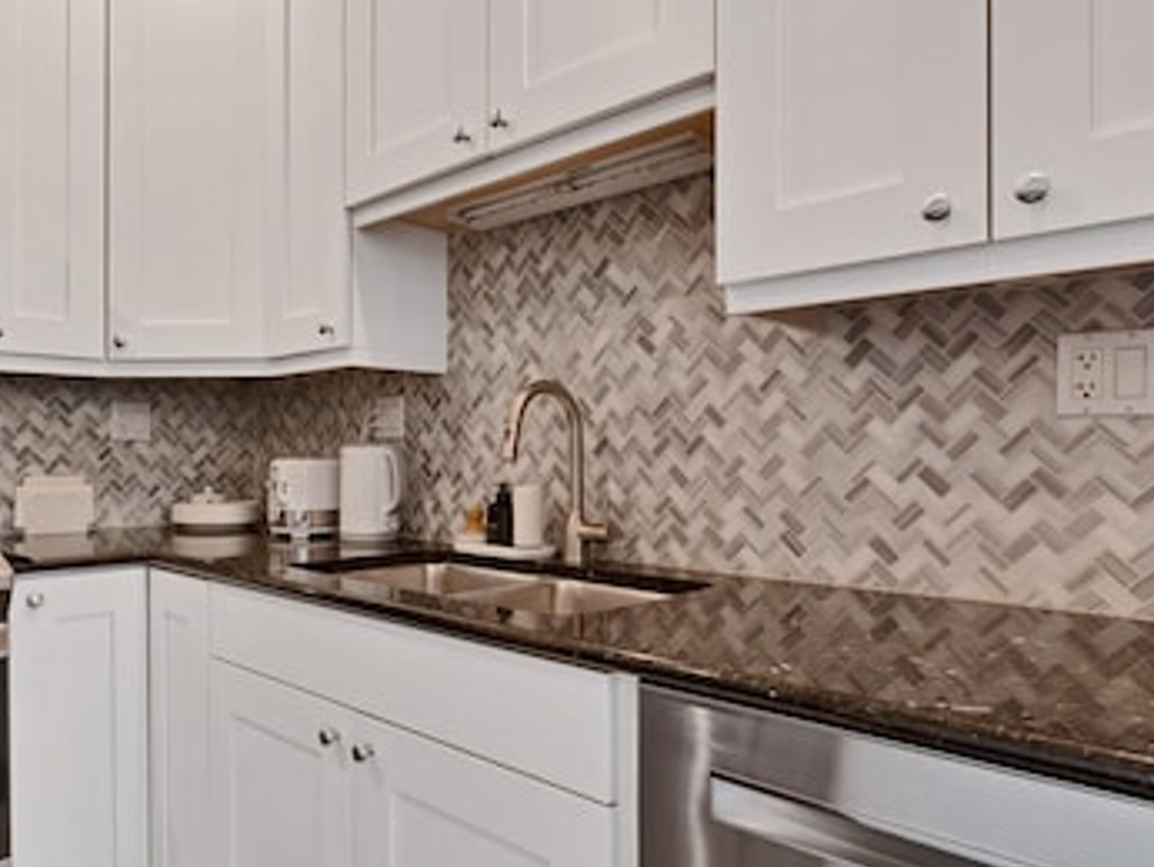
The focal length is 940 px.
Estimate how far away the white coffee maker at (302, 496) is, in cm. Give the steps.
Opposite edges: (302, 456), (302, 536)
Actual span ~ 21.2 cm
Span in the image = 536 - 456 = 80 px
Distance from the camera = focal length * actual span / span in the image = 940 * 21.2 / 80 = 249.1 cm
